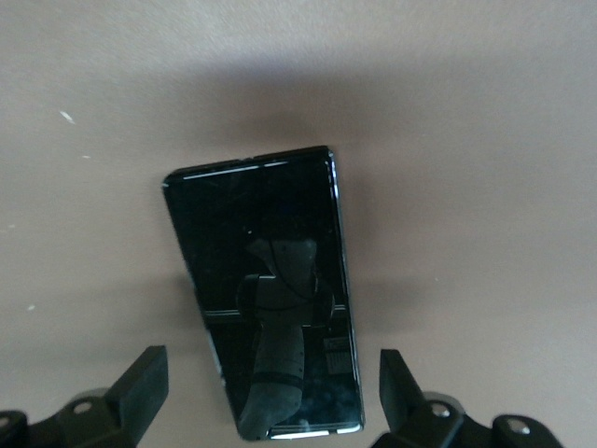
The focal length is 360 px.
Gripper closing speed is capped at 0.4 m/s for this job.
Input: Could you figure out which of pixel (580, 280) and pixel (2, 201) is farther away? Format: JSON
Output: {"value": "pixel (580, 280)"}
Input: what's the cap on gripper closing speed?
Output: It's capped at 0.4 m/s.
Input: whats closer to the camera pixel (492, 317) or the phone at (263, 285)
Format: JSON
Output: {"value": "phone at (263, 285)"}
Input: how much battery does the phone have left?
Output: Can't tell the battery level from this photo.
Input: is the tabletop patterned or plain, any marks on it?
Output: plain, with a few small whitish specks
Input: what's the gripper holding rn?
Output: Nothing, the jaws are open and empty.
